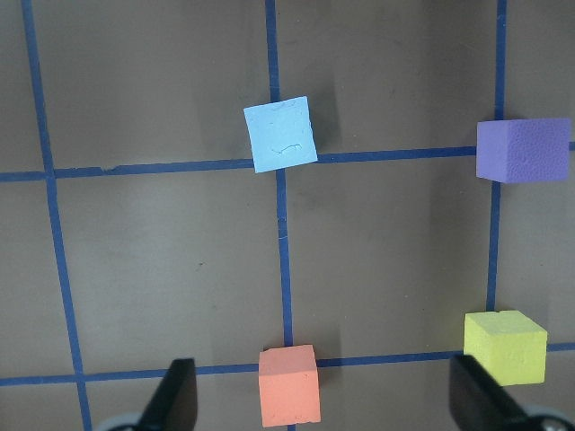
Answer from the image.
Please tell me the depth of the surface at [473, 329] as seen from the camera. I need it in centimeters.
46.6
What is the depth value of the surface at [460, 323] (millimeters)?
489
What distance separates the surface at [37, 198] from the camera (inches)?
17.6
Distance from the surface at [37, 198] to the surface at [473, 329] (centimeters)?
49.8
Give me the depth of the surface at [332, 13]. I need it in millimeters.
423
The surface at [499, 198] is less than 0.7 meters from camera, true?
yes
